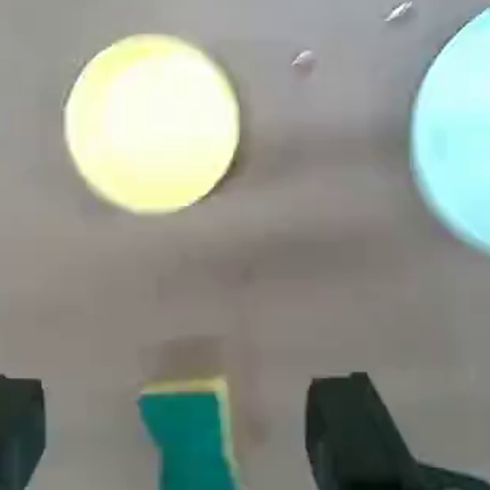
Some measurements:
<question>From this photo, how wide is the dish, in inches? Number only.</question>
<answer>4.8</answer>
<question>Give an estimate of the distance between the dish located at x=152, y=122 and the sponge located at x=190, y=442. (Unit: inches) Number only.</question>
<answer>10.1</answer>
